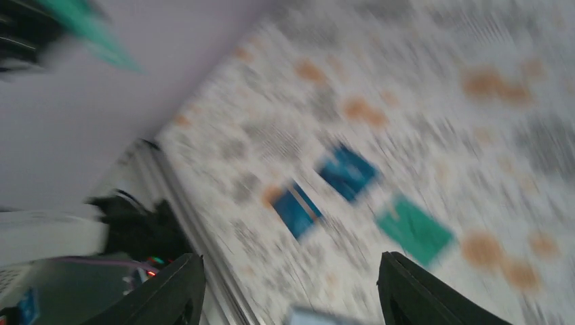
[request] Quick check: is the teal-green card at [404, 221] less than 2 cm wide?
A. No
B. Yes
[reply] A.
[request] In camera-relative terms, what left/right, up/down and forward/back movement carries the teal-green card at [404, 221] to the position of the blue VIP card at [348, 172]?
A. left by 6.0 cm, up by 6.0 cm, forward by 6.0 cm
B. right by 6.0 cm, up by 6.0 cm, forward by 6.0 cm
C. right by 6.0 cm, down by 6.0 cm, forward by 6.0 cm
D. left by 6.0 cm, down by 6.0 cm, forward by 6.0 cm
[reply] A.
